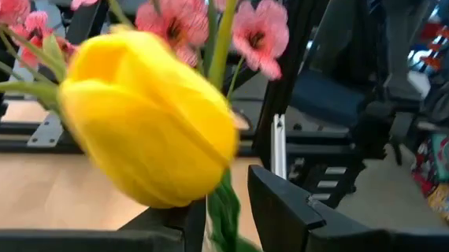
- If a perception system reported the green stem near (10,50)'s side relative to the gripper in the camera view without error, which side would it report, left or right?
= left
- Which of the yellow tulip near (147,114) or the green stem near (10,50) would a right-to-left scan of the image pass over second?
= the green stem
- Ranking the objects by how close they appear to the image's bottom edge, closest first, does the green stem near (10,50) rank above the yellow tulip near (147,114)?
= no
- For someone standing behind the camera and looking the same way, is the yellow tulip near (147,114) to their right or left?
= left
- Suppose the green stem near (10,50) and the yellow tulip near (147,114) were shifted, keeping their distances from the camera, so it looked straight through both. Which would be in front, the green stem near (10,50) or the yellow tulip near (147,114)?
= the yellow tulip
